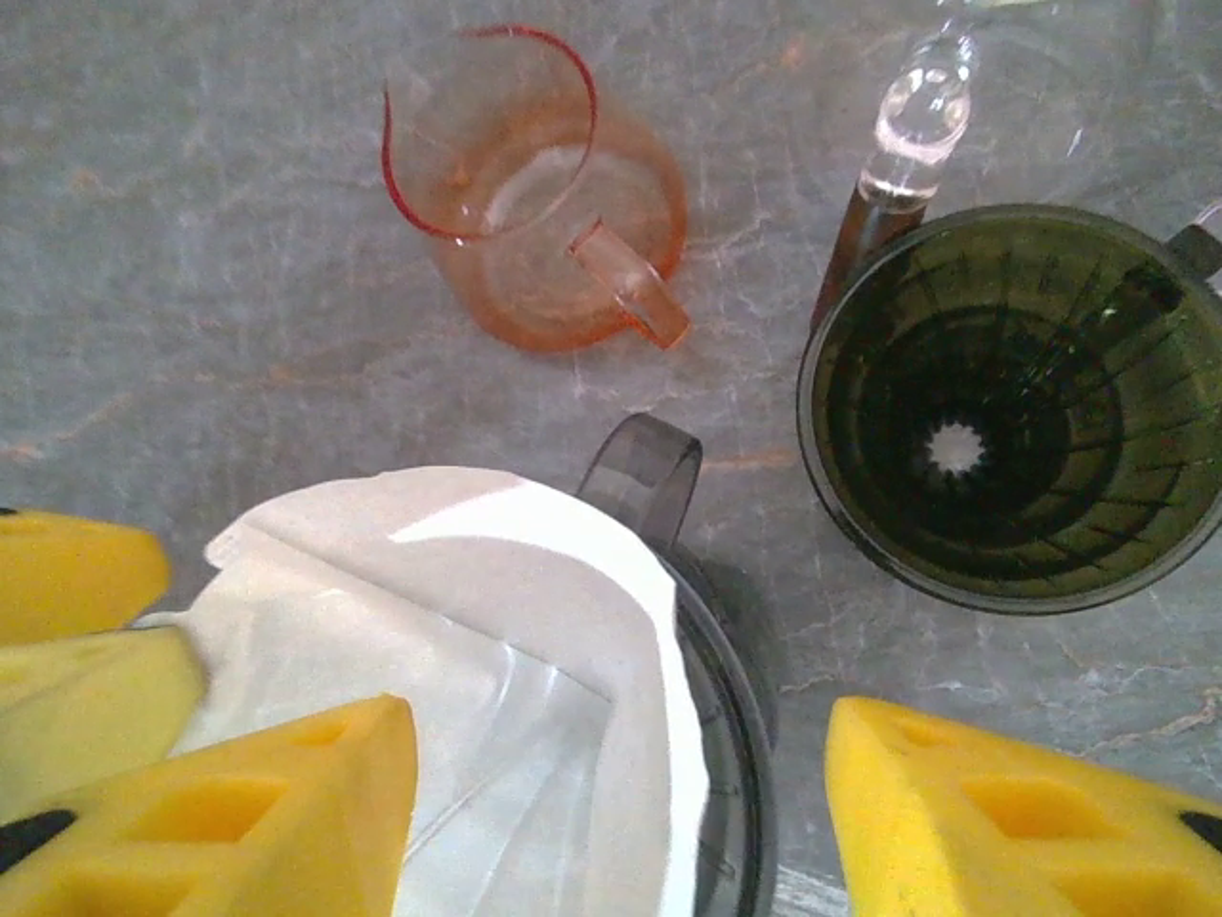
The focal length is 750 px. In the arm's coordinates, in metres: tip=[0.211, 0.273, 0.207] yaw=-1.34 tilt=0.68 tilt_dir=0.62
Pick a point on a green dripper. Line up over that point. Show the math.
Green dripper: pixel (1012, 402)
Spot straight below the gripper: (776, 630)
Offset right in the picture ~ 0.082 m
Offset up in the picture ~ 0.076 m
Picture right, in the arm's axes = (cos(yaw), sin(yaw)) = (cos(-1.34), sin(-1.34)) = (0.229, -0.973)
Picture up, in the arm's axes = (-sin(yaw), cos(yaw)) = (0.973, 0.229)
Move = offset right * picture right + offset up * picture up = 0.082 * (0.229, -0.973) + 0.076 * (0.973, 0.229) = (0.093, -0.062) m
Target = tip + move = (0.211, 0.273) + (0.093, -0.062) = (0.304, 0.211) m
Distance to move = sqrt(0.093**2 + (-0.062)**2) = 0.112 m
Lined up to begin with (within 0.02 m)? 0.112 >= 0.02, so no
